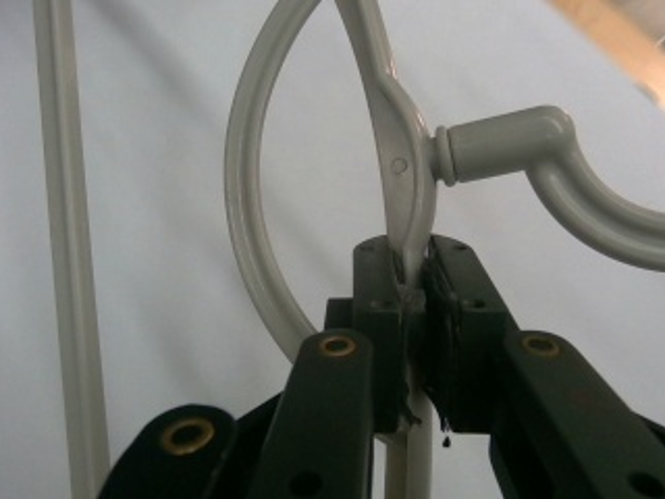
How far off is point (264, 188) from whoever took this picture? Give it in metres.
0.228
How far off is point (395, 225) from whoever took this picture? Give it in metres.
0.093
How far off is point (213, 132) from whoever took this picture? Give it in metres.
0.236
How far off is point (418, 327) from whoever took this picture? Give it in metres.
0.085
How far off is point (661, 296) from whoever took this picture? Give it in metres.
0.244
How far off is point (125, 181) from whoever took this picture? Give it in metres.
0.218
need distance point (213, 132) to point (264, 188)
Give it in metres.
0.041
